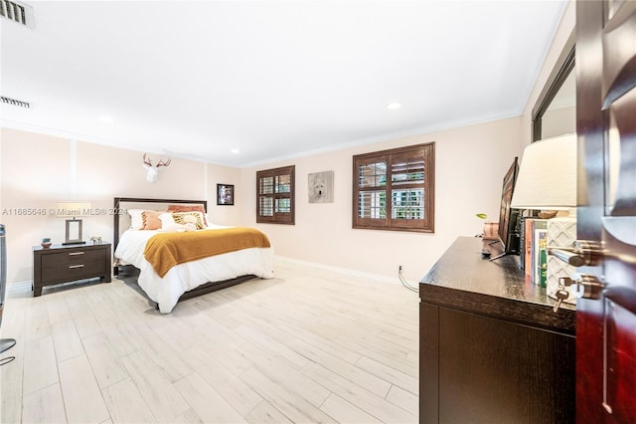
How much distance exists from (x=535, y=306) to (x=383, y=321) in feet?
6.25

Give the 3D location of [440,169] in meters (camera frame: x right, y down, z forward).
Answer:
(1.66, -0.57, 3.14)

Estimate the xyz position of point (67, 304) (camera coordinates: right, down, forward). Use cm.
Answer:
(-289, 106, 266)

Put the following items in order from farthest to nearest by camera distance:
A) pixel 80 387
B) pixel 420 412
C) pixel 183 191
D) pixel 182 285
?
pixel 183 191 → pixel 182 285 → pixel 80 387 → pixel 420 412

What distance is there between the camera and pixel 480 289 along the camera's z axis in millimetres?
742

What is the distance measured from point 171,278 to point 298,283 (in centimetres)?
169

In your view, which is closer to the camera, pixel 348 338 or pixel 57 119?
pixel 348 338

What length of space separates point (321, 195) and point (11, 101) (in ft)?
12.8

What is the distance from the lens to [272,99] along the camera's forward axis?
8.05 ft

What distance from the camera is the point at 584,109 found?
1.61 feet

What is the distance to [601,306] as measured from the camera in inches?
16.6

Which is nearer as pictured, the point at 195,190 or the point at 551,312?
the point at 551,312

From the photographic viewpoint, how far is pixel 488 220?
2.90 metres

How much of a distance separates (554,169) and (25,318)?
13.8 feet

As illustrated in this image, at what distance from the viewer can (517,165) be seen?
1254mm

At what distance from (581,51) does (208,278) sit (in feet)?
11.1

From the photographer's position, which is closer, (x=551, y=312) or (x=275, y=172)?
(x=551, y=312)

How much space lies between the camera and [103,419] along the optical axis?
125cm

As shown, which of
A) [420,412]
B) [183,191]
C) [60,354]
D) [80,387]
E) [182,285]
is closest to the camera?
[420,412]

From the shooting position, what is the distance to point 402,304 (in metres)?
2.76

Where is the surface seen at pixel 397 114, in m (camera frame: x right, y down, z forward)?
(0.97, -1.19, 2.84)

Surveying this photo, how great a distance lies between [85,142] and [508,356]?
210 inches

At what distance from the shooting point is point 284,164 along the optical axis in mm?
4969
